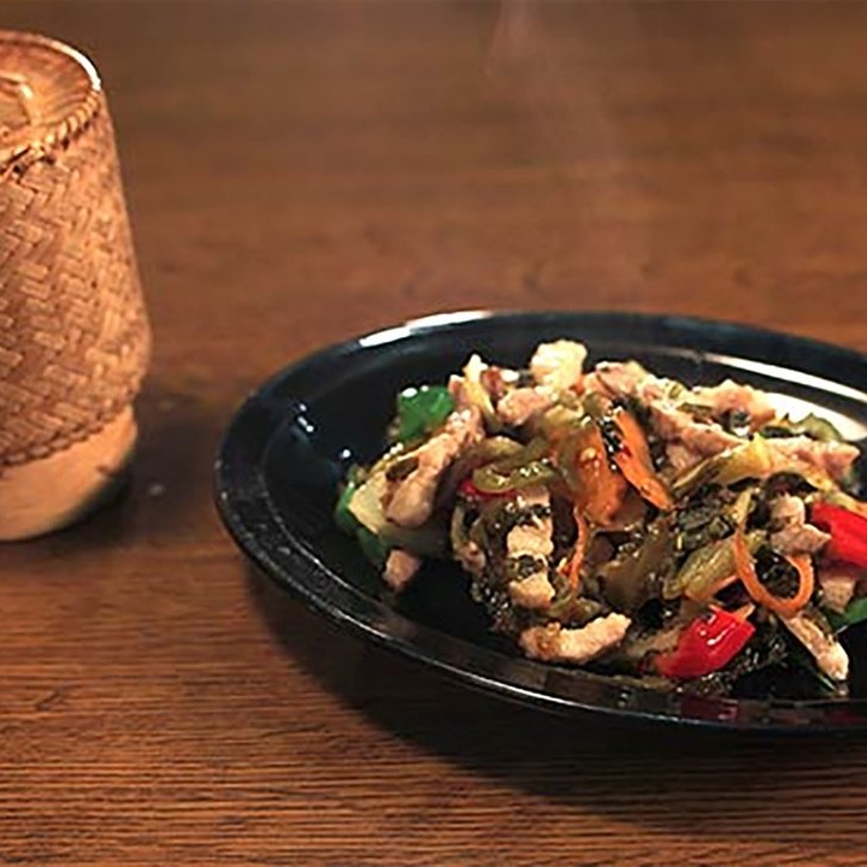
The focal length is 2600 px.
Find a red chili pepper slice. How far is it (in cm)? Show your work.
Pixel: (705, 646)
Edge pixels: (658, 673), (745, 620)
Size in pixels = sqrt((745 - 658)**2 + (673 - 620)**2) = 102 px
True size ~ 2.7 cm
Distance = focal length * true size / size in pixels = 2600 * 2.7 / 102 = 68.8 cm
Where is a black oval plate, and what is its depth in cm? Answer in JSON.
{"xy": [856, 390], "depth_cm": 80.5}
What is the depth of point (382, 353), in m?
0.823
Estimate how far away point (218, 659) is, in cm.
75.6
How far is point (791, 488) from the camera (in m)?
0.731
